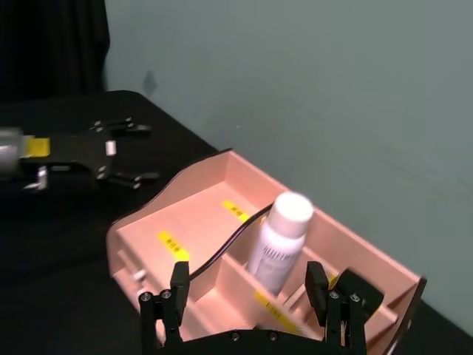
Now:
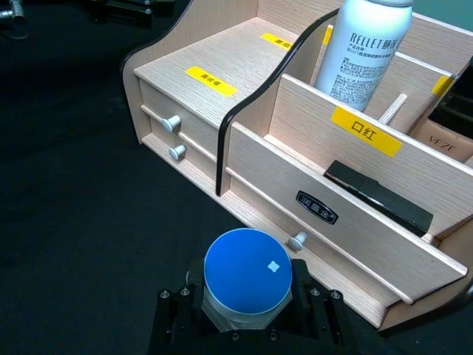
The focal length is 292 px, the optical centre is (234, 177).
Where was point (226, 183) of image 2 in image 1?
hidden
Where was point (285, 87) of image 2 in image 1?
[224, 264]
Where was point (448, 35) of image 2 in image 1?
[345, 237]
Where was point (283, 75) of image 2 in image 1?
[222, 257]
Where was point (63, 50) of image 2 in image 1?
[68, 176]
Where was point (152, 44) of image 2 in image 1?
[135, 212]
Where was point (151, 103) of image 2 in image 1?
[126, 252]
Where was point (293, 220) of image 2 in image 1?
out of view
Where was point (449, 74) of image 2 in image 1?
[337, 273]
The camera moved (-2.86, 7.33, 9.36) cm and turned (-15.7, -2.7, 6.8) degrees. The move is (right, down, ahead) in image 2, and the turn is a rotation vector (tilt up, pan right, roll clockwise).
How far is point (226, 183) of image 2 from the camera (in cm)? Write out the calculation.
Match in image 1: hidden, so can't triangulate
Depth ≈ 25.5 cm
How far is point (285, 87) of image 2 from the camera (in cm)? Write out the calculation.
Match in image 1: (224, 264)
Lens distortion: small
Corrected for the turn = (224, 264) rotated by (15.7, 2.7, -6.8) degrees = (243, 181)
Parallax in y = 181 − 87 = 94 px
Pixels from centre = 181 − 177 = 4 px
Depth = (focal length × move down − pixels from centre × move ahead) ÷ parallax = (292 × 7.33 − 4 × 9.36) ÷ 94 = (2140.36 − 37.44) ÷ 94 = 2102.92 ÷ 94 = 22.4 cm
